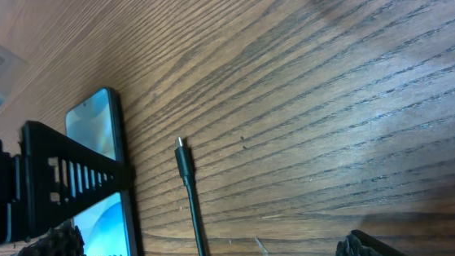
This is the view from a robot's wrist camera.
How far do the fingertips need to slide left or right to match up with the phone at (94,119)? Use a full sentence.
Taken left-right from the claw, the phone at (94,119) is located 0.110 m to the left.
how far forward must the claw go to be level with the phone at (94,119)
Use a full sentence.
The approach-axis offset between the TCP and the phone at (94,119) is 0.148 m.
